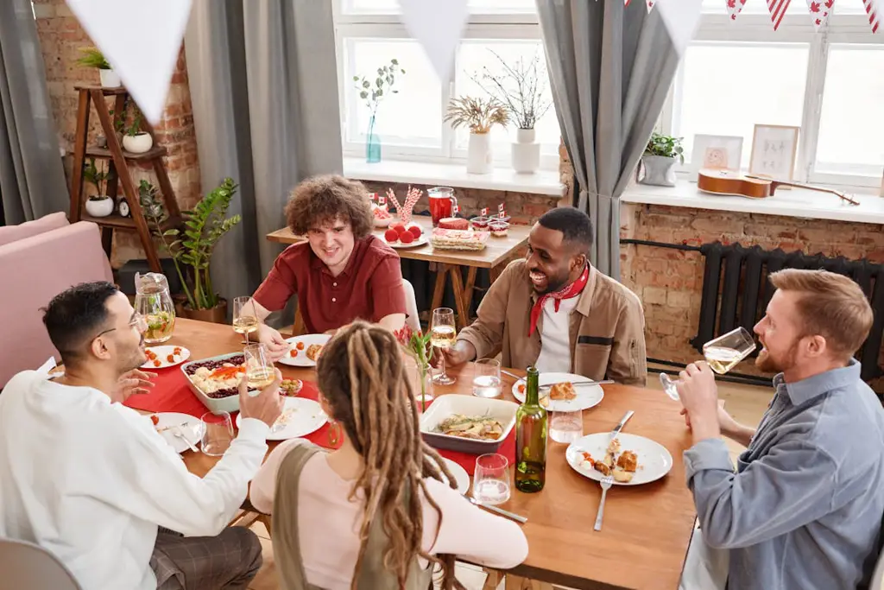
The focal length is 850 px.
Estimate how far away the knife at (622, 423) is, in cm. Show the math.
Edges: (632, 410), (610, 438)
Physical size parallel to the image plane ≈ 8.3 cm
Size in pixels = √((632 - 610)² + (438 - 410)²) = 36 px
Depth = focal length × physical size / size in pixels = 850 × 8.3 / 36 = 196.0 cm
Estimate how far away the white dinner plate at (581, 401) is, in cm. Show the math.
Edges: (511, 391), (604, 392)
Physical size parallel to the image plane ≈ 23.2 cm
Size in pixels = √((604 - 511)² + (392 - 391)²) = 93 px
Depth = focal length × physical size / size in pixels = 850 × 23.2 / 93 = 212.0 cm
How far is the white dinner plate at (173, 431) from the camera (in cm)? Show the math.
Edges: (152, 423), (202, 423)
Physical size parallel to the image plane ≈ 11.7 cm
Size in pixels = 202 - 152 = 50 px
Depth = focal length × physical size / size in pixels = 850 × 11.7 / 50 = 198.9 cm
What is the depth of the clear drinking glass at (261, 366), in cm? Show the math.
Edges: (258, 343), (260, 390)
Physical size parallel to the image plane ≈ 11.4 cm
Size in pixels = √((260 - 258)² + (390 - 343)²) = 47 px
Depth = focal length × physical size / size in pixels = 850 × 11.4 / 47 = 206.2 cm
